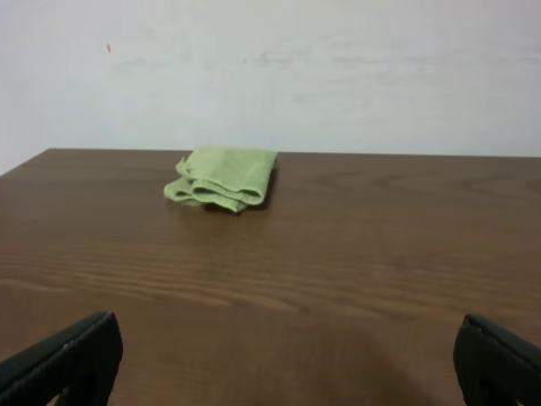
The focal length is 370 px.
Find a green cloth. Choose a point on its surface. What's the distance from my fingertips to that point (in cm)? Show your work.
Where the fingertips would meet: pixel (280, 333), depth ~ 9.5 cm
Green cloth: pixel (225, 173), depth ~ 48.3 cm
Forward = object depth - fingertip depth = 48.3 - 9.5 = 38.8 cm
Right of the fingertips ~ -7.6 cm
Down from the fingertips ~ -7.4 cm
Distance = sqrt(forward**2 + right**2 + down**2) = sqrt(38.8**2 + (-7.6)**2 + (-7.4)**2) = 40.2 cm
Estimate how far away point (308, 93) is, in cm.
60.7
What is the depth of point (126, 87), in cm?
65.2
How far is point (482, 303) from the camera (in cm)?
32.0
